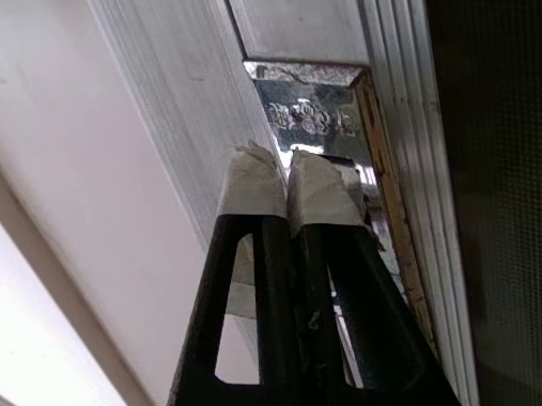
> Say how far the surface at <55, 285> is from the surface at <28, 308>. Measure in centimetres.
14.9
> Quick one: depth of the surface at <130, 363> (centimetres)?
107.6
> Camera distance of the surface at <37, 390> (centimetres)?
151.2
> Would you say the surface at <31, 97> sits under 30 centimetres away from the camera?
no
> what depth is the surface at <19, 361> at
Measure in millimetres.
1435
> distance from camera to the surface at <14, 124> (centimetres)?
72.5
